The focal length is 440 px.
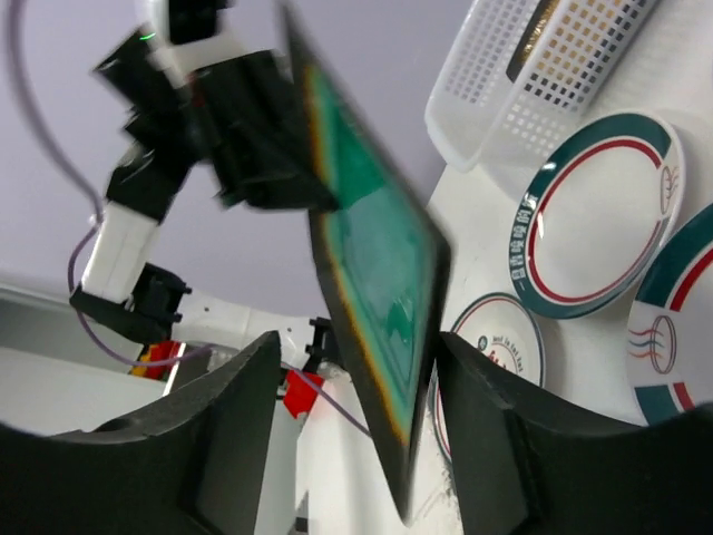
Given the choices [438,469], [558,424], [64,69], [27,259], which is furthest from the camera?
[27,259]

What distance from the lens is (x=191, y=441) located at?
6.7 cm

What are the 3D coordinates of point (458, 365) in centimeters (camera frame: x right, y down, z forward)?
(2.4, 2.3, 10.7)

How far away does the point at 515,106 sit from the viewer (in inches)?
16.97

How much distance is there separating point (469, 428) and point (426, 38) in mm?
765

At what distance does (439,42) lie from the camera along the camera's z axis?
0.732 metres

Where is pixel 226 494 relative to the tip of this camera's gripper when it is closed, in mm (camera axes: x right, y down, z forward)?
(-24, 20, -64)

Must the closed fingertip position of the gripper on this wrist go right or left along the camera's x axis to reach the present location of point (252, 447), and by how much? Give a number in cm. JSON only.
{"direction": "left", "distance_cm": 2.4}

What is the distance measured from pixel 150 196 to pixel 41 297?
0.634 m

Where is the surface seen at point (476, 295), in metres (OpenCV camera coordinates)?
(0.149, 0.033, 0.572)

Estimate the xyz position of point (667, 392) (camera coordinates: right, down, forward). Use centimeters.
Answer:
(20.3, 8.1, 28.8)

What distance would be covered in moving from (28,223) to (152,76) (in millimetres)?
657

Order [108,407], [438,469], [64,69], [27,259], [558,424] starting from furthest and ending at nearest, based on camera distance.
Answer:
[108,407]
[27,259]
[64,69]
[438,469]
[558,424]

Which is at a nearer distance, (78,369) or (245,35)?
(245,35)

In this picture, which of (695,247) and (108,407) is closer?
(695,247)

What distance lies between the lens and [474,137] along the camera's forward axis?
60.6 centimetres

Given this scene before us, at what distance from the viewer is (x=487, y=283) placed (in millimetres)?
554

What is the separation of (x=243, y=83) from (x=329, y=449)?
2.709ft

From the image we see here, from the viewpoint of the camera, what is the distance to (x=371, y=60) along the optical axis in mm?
741

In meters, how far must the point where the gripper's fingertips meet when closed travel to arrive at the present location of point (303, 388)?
1.058

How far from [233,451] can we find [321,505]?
2.982 ft

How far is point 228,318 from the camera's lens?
61.8cm

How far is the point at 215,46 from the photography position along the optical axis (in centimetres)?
30.7

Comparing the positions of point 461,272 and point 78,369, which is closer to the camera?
point 461,272

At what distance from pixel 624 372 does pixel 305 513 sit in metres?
0.843

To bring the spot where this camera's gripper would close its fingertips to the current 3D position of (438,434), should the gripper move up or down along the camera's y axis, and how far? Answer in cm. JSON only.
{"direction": "down", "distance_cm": 18.1}

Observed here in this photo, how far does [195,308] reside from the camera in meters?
0.605
